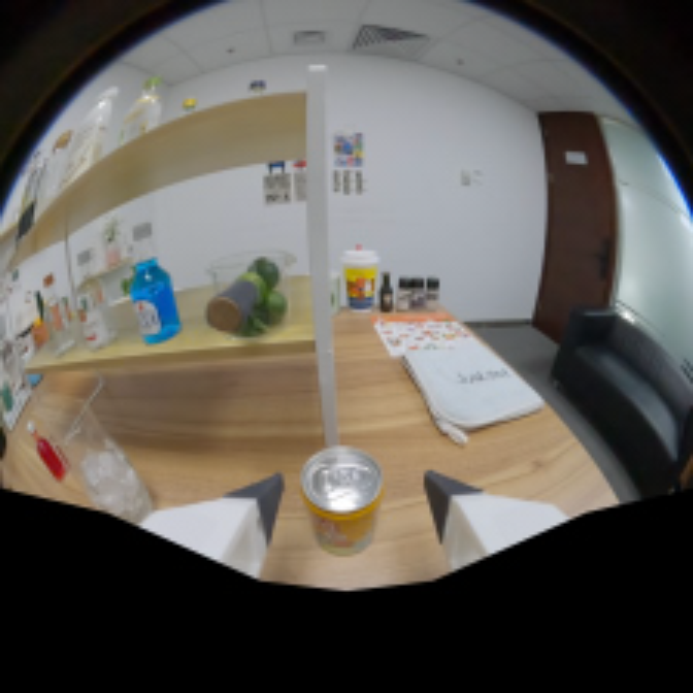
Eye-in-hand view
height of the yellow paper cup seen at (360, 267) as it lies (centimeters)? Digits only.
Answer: 14.4
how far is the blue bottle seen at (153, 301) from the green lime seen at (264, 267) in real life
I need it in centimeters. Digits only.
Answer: 9.6
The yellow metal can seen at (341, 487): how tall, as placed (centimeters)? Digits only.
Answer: 9.6
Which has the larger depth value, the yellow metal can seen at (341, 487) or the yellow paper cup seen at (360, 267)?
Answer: yellow paper cup
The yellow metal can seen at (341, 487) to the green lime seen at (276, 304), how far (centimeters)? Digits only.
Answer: 13.0
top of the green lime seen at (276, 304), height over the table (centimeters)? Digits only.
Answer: 18.7
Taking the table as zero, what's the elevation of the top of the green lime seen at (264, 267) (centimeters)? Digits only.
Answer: 21.2
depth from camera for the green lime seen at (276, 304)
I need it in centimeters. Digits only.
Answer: 18.6
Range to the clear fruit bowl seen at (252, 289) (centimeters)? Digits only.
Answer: 15.3
